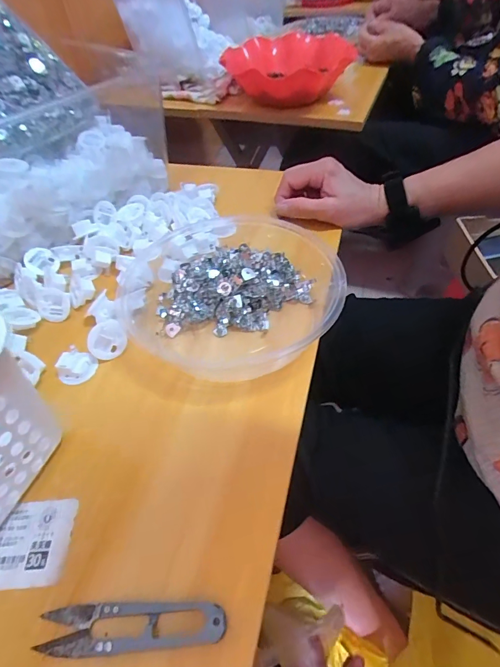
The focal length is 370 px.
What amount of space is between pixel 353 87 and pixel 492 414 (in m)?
0.71

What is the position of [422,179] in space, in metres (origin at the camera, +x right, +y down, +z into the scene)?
(0.185, -0.166, 0.403)

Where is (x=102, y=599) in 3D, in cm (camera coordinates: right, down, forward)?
(-8.4, 15.2, 21.3)

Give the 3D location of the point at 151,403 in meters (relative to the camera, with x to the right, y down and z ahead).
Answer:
(-0.077, 0.055, 0.295)

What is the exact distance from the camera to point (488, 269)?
0.66 meters

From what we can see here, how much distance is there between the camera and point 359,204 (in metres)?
0.41

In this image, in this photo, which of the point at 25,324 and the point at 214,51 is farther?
the point at 214,51

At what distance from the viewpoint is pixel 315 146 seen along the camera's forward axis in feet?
2.47

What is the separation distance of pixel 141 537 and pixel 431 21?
106.3 centimetres

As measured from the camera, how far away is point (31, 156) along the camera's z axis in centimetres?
46.7

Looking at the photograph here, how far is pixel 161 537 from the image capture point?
0.23 metres

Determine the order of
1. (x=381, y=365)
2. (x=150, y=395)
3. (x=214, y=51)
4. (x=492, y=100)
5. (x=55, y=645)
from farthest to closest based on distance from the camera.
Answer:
(x=214, y=51), (x=492, y=100), (x=381, y=365), (x=150, y=395), (x=55, y=645)

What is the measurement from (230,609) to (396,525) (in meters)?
0.19

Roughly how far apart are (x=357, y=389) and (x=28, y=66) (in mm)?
523

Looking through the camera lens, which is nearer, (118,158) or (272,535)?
(272,535)

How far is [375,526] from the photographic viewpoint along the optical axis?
1.094 ft

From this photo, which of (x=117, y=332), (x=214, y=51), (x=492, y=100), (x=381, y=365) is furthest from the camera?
(x=214, y=51)

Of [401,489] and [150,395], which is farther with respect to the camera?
[401,489]

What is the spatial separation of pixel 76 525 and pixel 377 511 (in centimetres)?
24.8

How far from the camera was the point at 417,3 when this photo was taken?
32.22 inches

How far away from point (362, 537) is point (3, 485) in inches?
11.27

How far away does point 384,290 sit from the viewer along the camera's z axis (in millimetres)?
1078

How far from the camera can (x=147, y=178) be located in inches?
18.60
